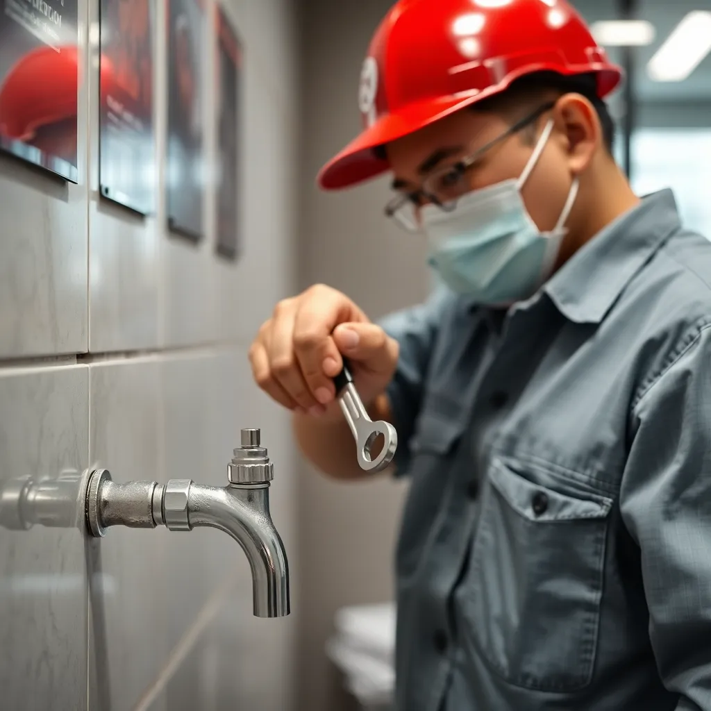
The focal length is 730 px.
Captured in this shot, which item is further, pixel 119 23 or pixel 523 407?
pixel 523 407

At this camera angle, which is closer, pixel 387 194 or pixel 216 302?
pixel 216 302

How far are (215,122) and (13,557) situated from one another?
70 cm

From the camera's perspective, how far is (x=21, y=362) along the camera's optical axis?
433 millimetres

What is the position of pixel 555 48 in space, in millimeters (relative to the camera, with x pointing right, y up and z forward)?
(217, 333, 792)

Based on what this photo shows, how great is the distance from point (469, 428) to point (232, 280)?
0.47m

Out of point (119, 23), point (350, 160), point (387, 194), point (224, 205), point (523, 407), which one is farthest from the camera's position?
point (387, 194)

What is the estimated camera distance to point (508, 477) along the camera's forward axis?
725mm

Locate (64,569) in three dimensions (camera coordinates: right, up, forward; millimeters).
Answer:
(-196, -144, 492)

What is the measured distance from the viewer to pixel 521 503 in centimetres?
70

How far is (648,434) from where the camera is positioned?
609mm

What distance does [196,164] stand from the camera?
2.85ft

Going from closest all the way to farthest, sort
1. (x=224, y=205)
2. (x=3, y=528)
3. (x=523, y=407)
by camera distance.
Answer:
(x=3, y=528) < (x=523, y=407) < (x=224, y=205)

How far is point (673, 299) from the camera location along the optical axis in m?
0.65

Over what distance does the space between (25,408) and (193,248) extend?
461 millimetres

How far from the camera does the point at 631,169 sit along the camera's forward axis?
219 centimetres

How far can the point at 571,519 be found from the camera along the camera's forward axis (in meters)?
0.67

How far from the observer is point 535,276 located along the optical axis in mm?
828

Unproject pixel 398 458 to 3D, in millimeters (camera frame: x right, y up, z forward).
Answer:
(63, -149, 1056)

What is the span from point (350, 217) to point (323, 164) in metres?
0.16

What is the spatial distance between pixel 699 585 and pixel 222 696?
682mm

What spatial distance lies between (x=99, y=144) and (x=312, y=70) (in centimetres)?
160

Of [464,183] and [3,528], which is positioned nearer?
[3,528]
